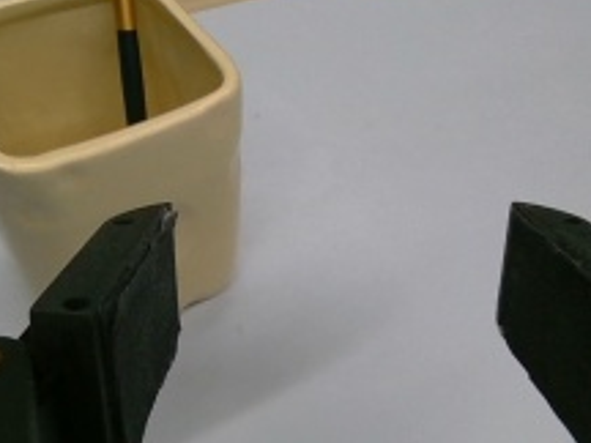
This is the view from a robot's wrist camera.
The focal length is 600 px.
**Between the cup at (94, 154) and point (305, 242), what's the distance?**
That's roughly 144 mm.

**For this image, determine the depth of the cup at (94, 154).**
I'd say 163 mm.

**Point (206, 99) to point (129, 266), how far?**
I'd say 102 mm.

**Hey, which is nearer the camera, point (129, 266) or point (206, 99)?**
Closer: point (129, 266)

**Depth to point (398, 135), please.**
Around 347 mm.

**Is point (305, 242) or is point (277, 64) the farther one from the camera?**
I think point (277, 64).

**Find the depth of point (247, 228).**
Depth: 294 mm.

